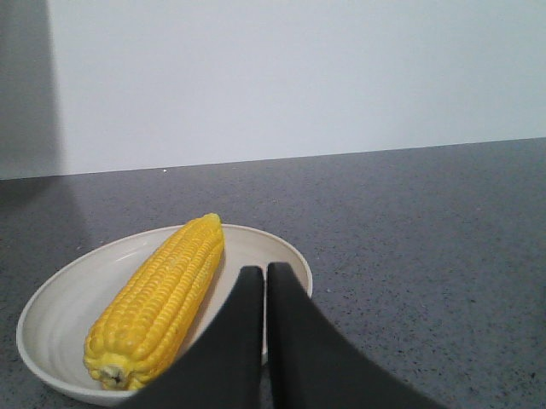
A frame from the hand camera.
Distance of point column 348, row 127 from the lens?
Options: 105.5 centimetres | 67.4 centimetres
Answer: 67.4 centimetres
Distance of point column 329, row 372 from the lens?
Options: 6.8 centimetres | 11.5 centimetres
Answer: 6.8 centimetres
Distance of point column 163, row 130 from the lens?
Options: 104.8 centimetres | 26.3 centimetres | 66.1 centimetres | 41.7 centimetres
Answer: 66.1 centimetres
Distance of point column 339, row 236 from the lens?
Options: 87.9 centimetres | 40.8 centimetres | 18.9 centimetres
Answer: 40.8 centimetres
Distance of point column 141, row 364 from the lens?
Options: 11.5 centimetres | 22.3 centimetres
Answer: 22.3 centimetres
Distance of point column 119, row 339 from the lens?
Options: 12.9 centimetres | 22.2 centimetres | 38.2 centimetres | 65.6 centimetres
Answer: 22.2 centimetres
